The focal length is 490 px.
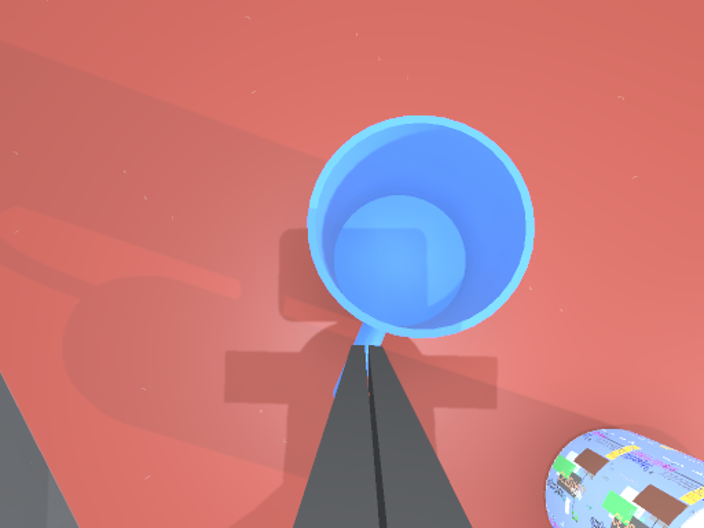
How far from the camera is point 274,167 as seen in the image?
29.5cm

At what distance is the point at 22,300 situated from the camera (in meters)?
0.290

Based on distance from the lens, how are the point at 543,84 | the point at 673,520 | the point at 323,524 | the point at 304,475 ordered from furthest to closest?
the point at 543,84 > the point at 304,475 > the point at 673,520 > the point at 323,524

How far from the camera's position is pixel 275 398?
28.0 cm

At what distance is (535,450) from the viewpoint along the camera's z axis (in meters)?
0.273

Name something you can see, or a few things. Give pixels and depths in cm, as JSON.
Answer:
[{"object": "mug", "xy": [420, 228], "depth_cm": 28.4}]

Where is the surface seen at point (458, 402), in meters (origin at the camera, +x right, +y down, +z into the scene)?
(0.060, 0.078, 0.277)

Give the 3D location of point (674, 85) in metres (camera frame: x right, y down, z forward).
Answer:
(0.193, -0.106, 0.294)

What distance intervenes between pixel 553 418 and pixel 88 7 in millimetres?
374

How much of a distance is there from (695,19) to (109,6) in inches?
14.21

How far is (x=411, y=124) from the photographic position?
18.3 cm

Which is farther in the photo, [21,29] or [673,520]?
[21,29]

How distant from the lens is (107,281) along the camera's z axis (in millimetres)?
290

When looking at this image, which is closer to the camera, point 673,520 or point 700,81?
point 673,520

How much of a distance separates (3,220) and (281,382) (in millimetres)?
194

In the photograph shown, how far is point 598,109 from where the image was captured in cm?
29.4

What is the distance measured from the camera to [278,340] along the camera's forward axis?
283mm

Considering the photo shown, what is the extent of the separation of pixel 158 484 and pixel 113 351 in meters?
0.079
